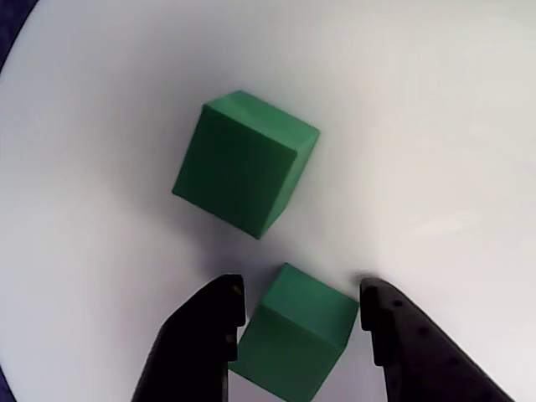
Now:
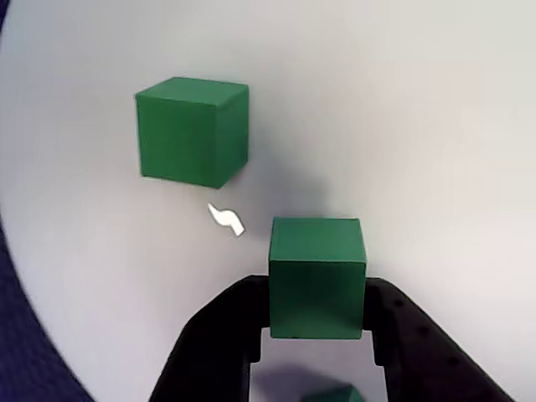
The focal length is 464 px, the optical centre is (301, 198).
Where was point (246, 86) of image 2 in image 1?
[318, 131]
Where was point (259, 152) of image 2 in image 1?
[302, 203]
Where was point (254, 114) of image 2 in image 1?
[313, 162]
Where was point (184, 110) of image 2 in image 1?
[255, 142]
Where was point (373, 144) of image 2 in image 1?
[424, 235]
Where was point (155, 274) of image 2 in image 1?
[132, 285]
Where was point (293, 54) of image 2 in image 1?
[381, 114]
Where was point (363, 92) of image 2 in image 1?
[437, 181]
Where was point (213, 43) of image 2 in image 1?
[297, 66]
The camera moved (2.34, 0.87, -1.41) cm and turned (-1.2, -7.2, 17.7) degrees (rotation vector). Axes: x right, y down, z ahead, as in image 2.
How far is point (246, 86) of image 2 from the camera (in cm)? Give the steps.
In image 1: (318, 131)
Lens distortion: small
With the camera's turn undone = (318, 131) rotated by (1.2, 7.2, -17.7) degrees = (353, 109)
Shift in x = 353 - 246 = 107 px
Pixels from centre = 353 - 301 = 52 px
Depth = (focal length * move right - pixels from centre * move ahead) / shift = (464 * 2.34 - 52 * (-1.41)) / 107 = (1085.76 - (-73.32)) / 107 = 1159.08 / 107 = 10.8 cm
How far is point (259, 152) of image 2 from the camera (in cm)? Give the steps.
In image 1: (302, 203)
Lens distortion: small
With the camera's turn undone = (302, 203) rotated by (1.2, 7.2, -17.7) degrees = (360, 184)
Shift in x = 360 - 259 = 101 px
Pixels from centre = 360 - 301 = 59 px
Depth = (focal length * move right - pixels from centre * move ahead) / shift = (464 * 2.34 - 59 * (-1.41)) / 101 = (1085.76 - (-83.19)) / 101 = 1168.95 / 101 = 11.6 cm
